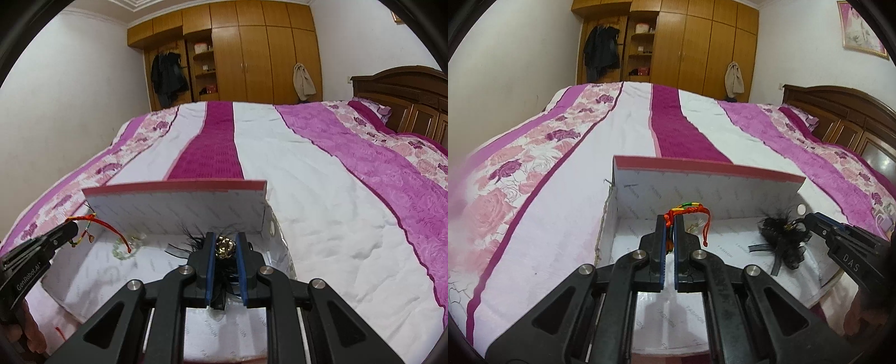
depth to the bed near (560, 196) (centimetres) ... 21.7
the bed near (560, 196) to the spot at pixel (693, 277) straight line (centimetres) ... 23.0
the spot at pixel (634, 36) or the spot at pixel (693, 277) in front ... spot at pixel (693, 277)
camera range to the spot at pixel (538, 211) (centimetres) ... 18.1
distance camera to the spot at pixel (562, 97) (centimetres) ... 84.9
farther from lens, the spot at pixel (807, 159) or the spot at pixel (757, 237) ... spot at pixel (807, 159)
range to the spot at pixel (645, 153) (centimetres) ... 37.7
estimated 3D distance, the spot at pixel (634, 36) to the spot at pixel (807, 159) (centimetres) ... 291.9
